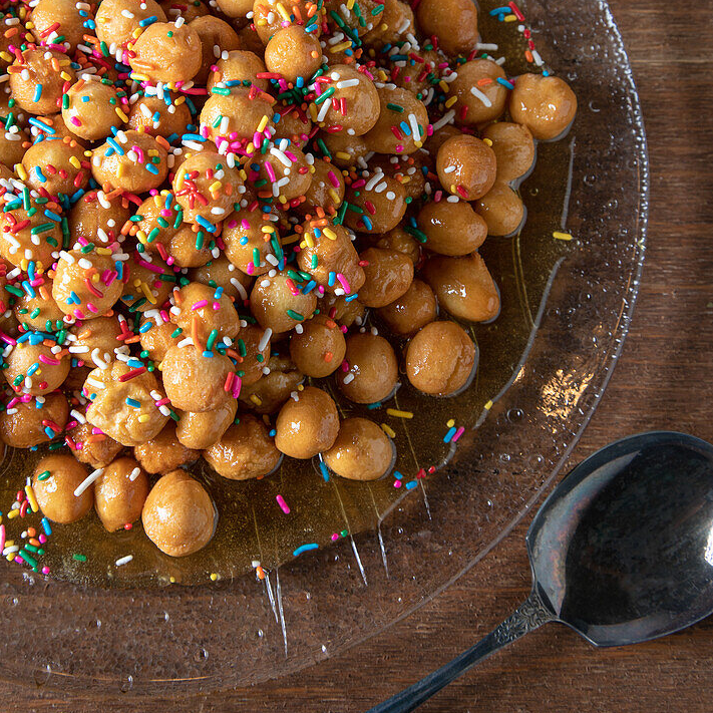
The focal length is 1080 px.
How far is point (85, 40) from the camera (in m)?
0.263
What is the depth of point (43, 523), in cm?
26.3
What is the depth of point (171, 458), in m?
0.259
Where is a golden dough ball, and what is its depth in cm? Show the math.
Pixel: (117, 406)
Edge pixels: (93, 370), (155, 436)
Span in pixels = sqrt((155 - 93)**2 + (436 - 370)**2) = 91 px
Actual span ~ 2.1 cm
Distance = focal length * actual span / span in pixels = 1080 * 2.1 / 91 = 24.9 cm
